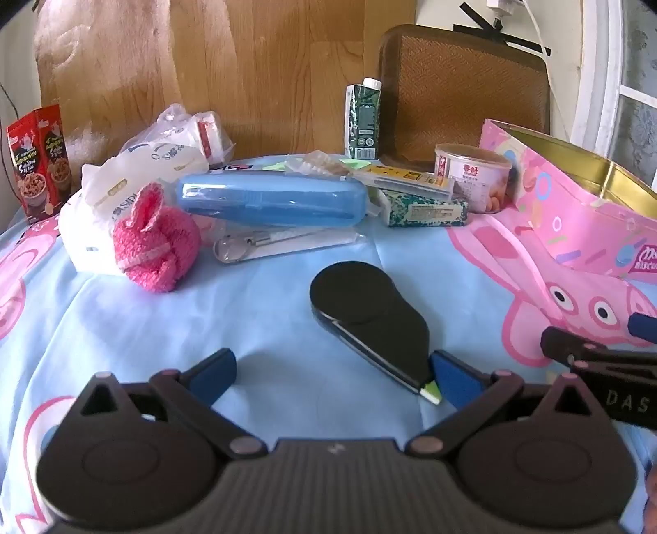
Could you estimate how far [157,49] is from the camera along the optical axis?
0.320 metres

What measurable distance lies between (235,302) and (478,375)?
0.433 ft

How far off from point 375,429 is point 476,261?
13.9 centimetres

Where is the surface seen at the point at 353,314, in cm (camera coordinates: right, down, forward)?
(0.8, 1.5, 14.6)

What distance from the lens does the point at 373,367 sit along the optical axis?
0.138 meters

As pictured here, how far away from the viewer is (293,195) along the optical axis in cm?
17.9

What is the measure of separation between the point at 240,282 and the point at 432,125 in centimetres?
41.8

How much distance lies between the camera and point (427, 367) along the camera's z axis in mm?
125

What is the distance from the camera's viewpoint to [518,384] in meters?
0.079

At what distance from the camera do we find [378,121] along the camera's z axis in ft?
1.301

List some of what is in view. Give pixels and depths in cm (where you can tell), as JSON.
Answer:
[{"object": "green patterned pack", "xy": [427, 212], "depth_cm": 22.7}, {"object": "red snack box", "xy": [39, 160]}, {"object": "black correction-tape dispenser", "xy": [370, 325], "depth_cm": 14.2}, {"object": "bagged spoon", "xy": [283, 242], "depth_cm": 21.2}, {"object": "fluffy pink knitted ball", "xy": [154, 242], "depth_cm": 15.7}, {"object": "blue plastic case", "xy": [271, 199], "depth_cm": 18.1}]

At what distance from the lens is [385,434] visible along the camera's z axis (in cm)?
11.2

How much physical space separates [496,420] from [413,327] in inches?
2.92

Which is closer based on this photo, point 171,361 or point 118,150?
point 171,361

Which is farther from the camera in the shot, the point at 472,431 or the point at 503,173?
the point at 503,173

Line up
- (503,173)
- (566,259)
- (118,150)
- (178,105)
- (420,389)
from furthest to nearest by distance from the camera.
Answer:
(118,150) → (178,105) → (503,173) → (566,259) → (420,389)

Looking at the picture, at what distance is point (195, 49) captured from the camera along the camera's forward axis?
336 millimetres

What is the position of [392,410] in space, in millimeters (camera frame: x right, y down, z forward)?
(24, 54, 120)
